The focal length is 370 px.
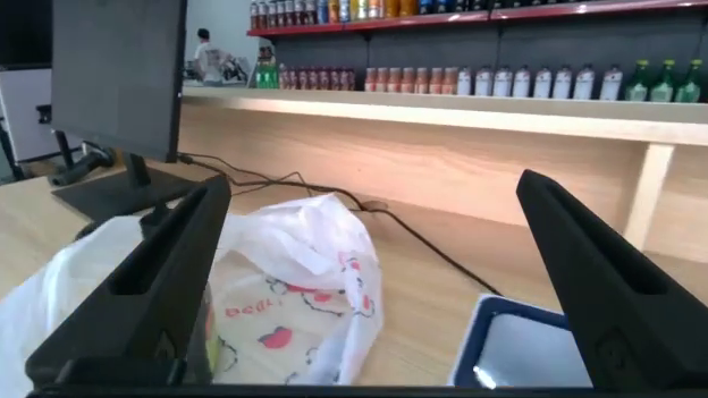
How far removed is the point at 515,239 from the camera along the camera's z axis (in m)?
0.521

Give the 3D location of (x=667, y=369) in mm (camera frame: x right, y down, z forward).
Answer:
(54, 29, 64)

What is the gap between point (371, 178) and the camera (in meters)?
0.663

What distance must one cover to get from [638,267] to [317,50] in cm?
229.2

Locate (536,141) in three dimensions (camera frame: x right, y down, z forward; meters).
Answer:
(0.249, -0.079, 0.508)

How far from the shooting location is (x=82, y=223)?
64.2 centimetres

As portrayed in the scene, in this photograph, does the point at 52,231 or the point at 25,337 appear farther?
the point at 52,231

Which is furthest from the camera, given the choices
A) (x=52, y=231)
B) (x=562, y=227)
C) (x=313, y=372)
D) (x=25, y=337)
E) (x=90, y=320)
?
(x=52, y=231)

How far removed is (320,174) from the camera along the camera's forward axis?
72.3 centimetres

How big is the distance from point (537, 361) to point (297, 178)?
0.582 meters

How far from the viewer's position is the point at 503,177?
1.790 feet

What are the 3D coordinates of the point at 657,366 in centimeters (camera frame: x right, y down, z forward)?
(5.4, 3.0, 6.6)

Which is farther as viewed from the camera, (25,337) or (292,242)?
(292,242)

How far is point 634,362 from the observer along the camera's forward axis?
0.072m

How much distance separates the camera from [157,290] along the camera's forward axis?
0.247 feet

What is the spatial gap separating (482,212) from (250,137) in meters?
0.496

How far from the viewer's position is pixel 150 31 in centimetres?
51.4

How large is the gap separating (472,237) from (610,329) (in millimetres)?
475

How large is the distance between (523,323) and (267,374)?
0.226 meters

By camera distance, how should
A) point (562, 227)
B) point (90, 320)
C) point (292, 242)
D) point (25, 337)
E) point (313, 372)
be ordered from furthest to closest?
point (292, 242)
point (313, 372)
point (25, 337)
point (562, 227)
point (90, 320)

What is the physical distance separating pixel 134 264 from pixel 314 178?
659 mm

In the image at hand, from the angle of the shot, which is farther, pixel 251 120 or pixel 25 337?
pixel 251 120

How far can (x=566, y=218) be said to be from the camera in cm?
9.9
